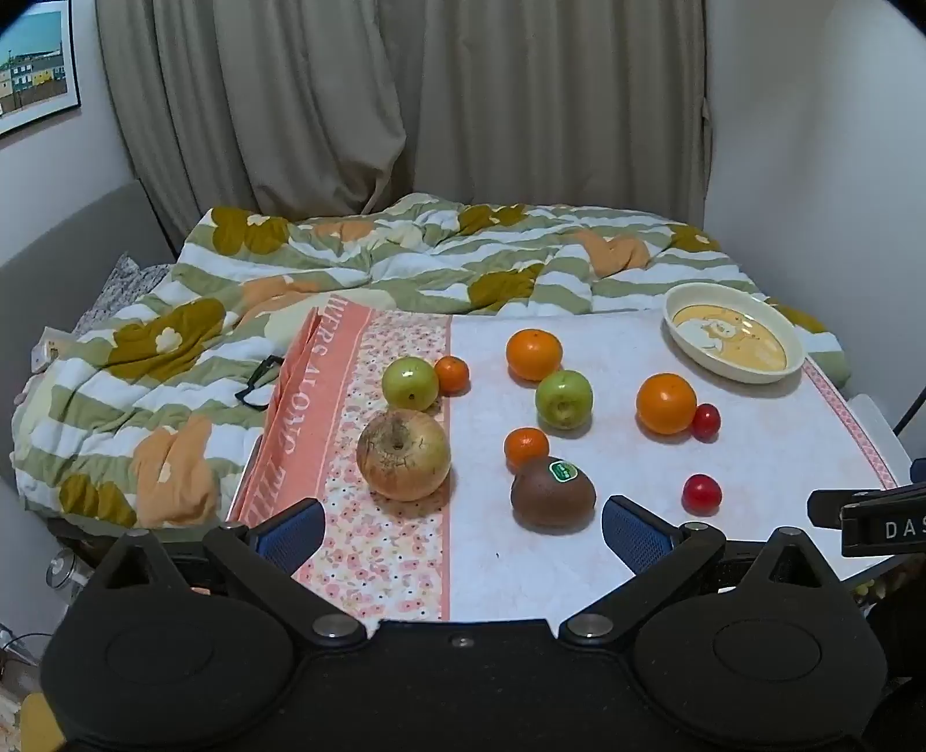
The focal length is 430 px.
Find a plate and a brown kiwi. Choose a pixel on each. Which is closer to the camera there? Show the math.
Plate: pixel (763, 314), depth ≈ 49.0 cm
Brown kiwi: pixel (551, 494), depth ≈ 30.3 cm
Depths: 30.3 < 49.0
Closer: brown kiwi
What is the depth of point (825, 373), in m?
0.600
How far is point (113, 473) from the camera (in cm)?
64.4
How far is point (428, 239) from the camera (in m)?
1.182
